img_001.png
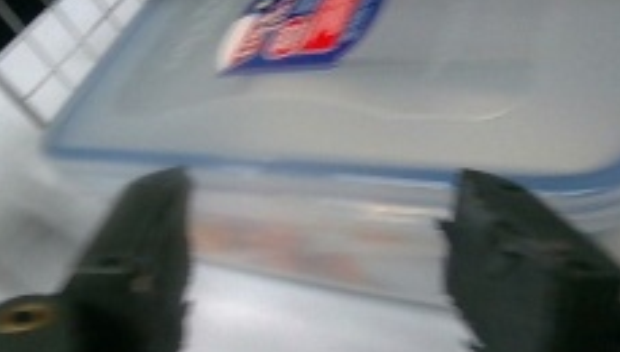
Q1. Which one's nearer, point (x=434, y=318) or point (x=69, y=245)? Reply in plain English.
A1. Depth-wise, of point (x=434, y=318) and point (x=69, y=245), the nearer is point (x=434, y=318).

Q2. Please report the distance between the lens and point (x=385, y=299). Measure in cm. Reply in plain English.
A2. The depth at point (x=385, y=299) is 20.8 cm.

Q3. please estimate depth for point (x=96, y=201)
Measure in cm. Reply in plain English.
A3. Seen from the camera, point (x=96, y=201) lies at a depth of 30.9 cm.

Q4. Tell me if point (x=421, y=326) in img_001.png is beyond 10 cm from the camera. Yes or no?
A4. Yes

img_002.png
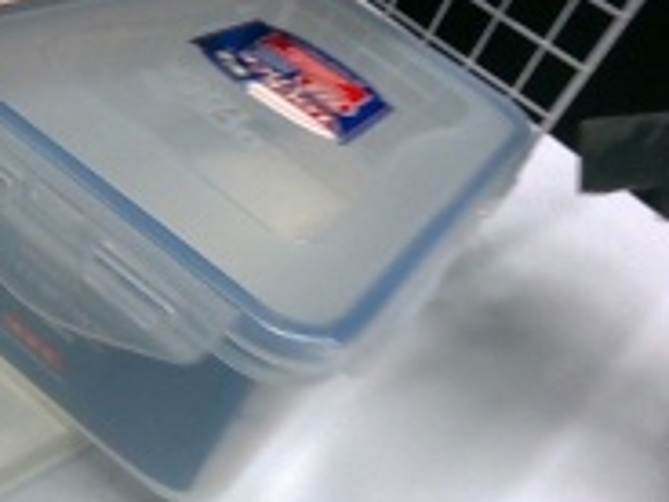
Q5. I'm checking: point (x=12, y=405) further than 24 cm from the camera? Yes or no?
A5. No

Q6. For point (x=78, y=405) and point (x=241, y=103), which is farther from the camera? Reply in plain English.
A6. Looking at point (x=78, y=405) and point (x=241, y=103), the one further back is point (x=241, y=103).

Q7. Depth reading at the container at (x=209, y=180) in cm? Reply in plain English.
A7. The container at (x=209, y=180) is at a depth of 18.6 cm.

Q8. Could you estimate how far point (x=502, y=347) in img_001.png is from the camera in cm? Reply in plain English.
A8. The image puts point (x=502, y=347) in img_001.png at a depth of 8.2 cm.

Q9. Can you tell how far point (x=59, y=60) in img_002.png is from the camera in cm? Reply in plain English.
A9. Relative to the camera, point (x=59, y=60) in img_002.png sits at a depth of 19.4 cm.

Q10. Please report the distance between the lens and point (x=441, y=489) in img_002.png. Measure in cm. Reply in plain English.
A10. The camera's distance to point (x=441, y=489) in img_002.png comes out to 25.5 cm.

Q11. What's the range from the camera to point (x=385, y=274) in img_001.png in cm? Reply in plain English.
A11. Point (x=385, y=274) in img_001.png has a depth from the camera of 20.5 cm.

